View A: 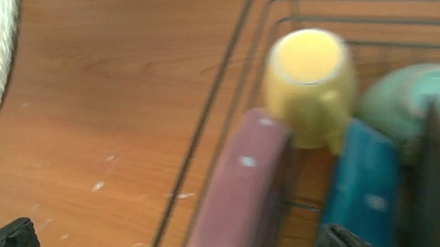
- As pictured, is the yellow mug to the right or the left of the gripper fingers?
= right
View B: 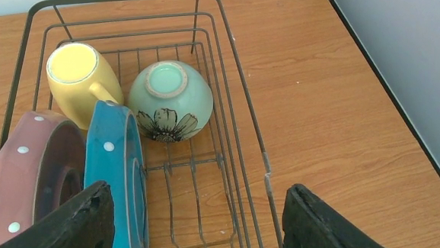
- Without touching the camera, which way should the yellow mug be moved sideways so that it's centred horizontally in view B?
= right
